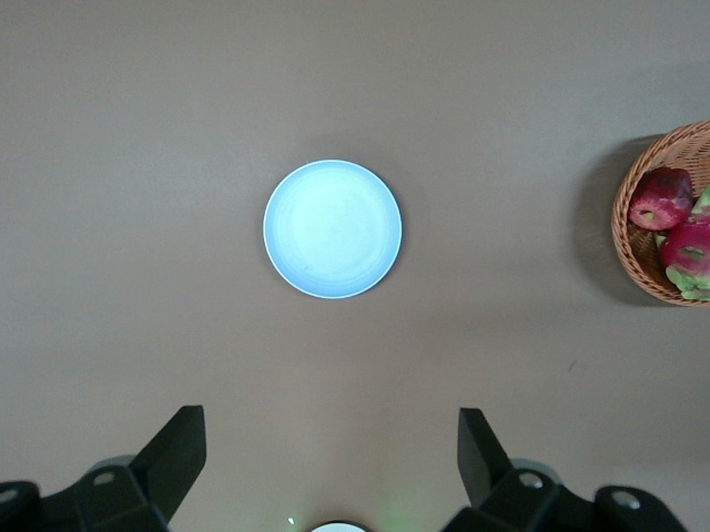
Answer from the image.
**Question:** I'm about to grab the blue plate seen at [331, 218]. How wide is it?
**Answer:** approx. 19.9 centimetres

